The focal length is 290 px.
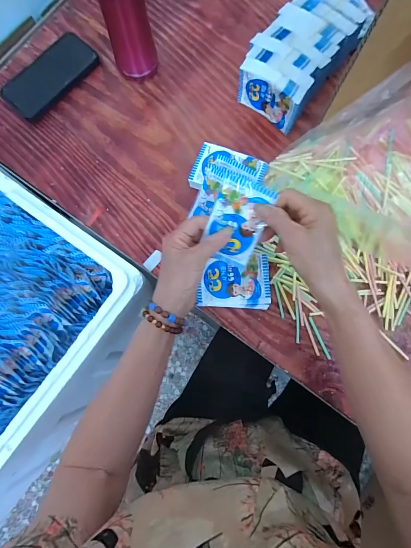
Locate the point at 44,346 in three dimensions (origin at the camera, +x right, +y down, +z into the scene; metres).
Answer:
(-0.275, 0.124, 0.499)

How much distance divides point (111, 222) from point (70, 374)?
0.233 m

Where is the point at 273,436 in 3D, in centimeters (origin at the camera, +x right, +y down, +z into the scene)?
(10.4, 24.7, 44.5)

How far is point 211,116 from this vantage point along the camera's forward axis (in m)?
0.498

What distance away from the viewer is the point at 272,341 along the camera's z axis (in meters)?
0.425

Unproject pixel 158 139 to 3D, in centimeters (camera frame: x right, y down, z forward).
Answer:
(-7.8, -22.4, 49.3)

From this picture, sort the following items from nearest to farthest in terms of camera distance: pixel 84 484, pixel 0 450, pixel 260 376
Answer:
pixel 84 484 < pixel 0 450 < pixel 260 376

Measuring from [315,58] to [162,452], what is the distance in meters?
0.620

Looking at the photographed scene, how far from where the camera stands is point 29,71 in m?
0.516

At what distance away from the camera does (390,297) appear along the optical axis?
42.7 centimetres

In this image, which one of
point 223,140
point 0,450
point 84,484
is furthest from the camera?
point 223,140

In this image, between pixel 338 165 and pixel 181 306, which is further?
pixel 338 165

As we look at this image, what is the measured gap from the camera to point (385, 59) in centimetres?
33.8

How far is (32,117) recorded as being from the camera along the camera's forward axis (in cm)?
50.0

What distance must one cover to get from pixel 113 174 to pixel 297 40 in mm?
344

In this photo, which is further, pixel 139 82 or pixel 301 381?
pixel 139 82

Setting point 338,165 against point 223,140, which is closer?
point 338,165

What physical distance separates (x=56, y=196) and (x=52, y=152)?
80 mm

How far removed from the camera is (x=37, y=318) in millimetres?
469

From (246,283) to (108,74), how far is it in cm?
43.5

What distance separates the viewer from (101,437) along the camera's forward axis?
319 mm

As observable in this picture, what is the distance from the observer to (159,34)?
20.89 inches

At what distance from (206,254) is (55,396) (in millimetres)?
285
